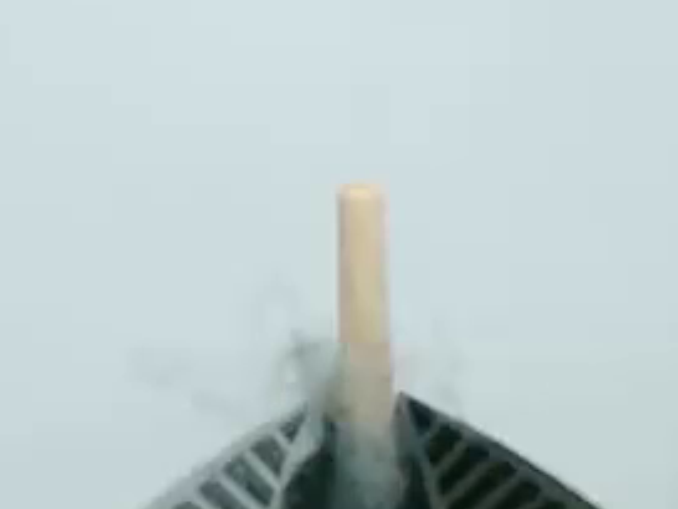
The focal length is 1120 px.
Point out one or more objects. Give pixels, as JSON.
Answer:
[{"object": "wooden chopstick", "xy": [363, 301]}]

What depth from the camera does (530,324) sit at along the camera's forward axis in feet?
1.545

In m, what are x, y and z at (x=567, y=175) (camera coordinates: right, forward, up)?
(0.092, 0.446, 0.032)

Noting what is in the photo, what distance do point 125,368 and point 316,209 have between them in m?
0.105

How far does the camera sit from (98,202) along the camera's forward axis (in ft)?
1.487

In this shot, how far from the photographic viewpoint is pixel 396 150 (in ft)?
1.454

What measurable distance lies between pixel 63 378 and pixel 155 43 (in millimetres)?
147

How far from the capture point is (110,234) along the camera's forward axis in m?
0.458

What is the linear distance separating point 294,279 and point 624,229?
13.8 cm

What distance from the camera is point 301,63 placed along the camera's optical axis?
0.430 metres

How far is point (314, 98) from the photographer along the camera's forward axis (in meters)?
0.435

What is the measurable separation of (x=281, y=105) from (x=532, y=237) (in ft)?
0.378

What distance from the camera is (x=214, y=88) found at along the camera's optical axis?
435 mm

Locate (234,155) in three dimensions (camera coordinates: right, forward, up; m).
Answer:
(-0.040, 0.445, 0.039)

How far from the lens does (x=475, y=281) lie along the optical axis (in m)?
0.464
